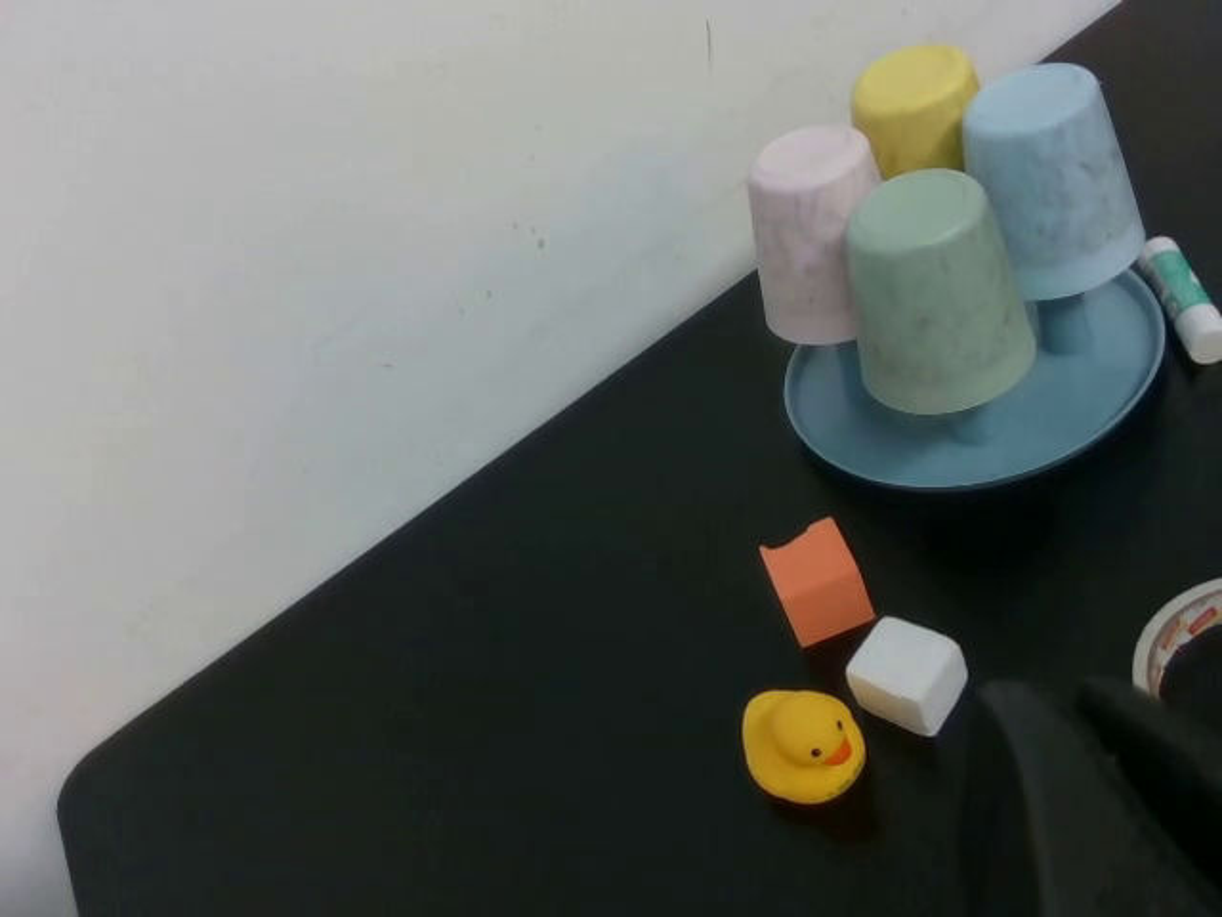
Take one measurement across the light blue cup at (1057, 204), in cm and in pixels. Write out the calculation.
Real size ≈ 9.8 cm
Edge pixels: (1016, 73), (1084, 290)
Size in the image = √((1084 − 1016)² + (290 − 73)²) = 227 px
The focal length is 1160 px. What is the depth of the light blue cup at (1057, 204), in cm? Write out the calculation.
Depth = focal length × real size ÷ size in the image = 1160 × 9.8 ÷ 227 = 50.1 cm
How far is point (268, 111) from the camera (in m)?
0.55
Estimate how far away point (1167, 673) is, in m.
0.43
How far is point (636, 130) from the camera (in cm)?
65.5
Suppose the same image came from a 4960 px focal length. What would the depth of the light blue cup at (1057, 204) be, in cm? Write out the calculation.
Depth = focal length × real size ÷ size in the image = 4960 × 9.8 ÷ 227 = 214.1 cm
